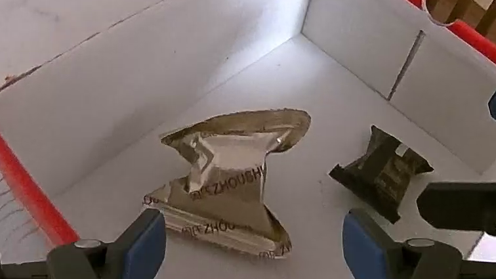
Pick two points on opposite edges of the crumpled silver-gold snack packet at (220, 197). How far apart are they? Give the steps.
Physical size ≈ 8.3 cm
Opposite edges: (213, 245), (234, 113)
Size in pixels = sqrt((234 - 213)^2 + (245 - 113)^2) = 134 px
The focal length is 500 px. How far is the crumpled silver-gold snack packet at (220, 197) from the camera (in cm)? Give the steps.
Distance from the camera = focal length * physical size / size in pixels = 500 * 8.3 / 134 = 31.0 cm
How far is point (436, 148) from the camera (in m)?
0.378
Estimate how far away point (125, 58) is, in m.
0.282
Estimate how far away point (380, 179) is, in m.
0.317
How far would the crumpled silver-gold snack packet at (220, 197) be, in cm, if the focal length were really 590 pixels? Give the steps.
Distance from the camera = focal length * physical size / size in pixels = 590 * 8.3 / 134 = 36.5 cm
